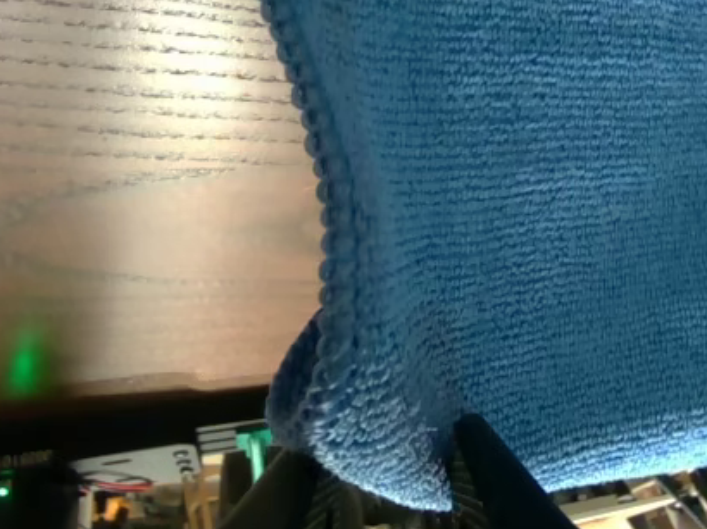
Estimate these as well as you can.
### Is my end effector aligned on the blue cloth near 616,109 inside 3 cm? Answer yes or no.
No.

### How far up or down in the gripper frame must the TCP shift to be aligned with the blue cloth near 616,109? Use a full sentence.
For the arm to point straight at the blue cloth near 616,109, its up/down shift in the gripper frame is 39 mm up.

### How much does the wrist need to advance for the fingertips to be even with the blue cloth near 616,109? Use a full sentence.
The axial distance from the jaws to the blue cloth near 616,109 is 76 mm.

